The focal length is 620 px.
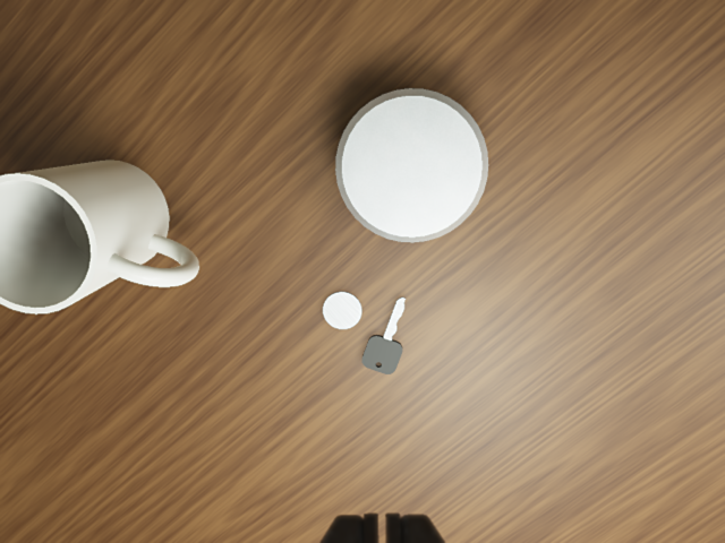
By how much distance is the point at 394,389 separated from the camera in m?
0.410

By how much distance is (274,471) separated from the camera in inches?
16.94

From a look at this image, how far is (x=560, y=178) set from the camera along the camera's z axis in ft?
1.213

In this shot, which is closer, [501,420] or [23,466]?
[501,420]

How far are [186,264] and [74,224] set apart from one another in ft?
0.334

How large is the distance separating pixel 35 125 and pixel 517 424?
1.189 ft

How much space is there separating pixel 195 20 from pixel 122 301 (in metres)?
0.183

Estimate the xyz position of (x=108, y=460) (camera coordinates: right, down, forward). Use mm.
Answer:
(-180, 134, 436)

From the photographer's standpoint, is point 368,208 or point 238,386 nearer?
point 368,208

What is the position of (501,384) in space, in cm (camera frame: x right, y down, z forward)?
(9.1, 7.4, 40.4)

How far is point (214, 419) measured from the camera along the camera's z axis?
1.389 ft

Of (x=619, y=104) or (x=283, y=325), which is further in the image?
(x=283, y=325)

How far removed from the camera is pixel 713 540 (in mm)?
423

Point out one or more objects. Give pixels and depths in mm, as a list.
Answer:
- key (385, 346): 399 mm
- can (411, 165): 339 mm
- mug (60, 238): 382 mm
- coin (342, 310): 396 mm

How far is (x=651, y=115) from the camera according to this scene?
1.175ft

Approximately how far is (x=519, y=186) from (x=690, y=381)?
0.560 feet

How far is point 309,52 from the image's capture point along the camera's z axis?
0.361m

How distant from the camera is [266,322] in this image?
1.325ft
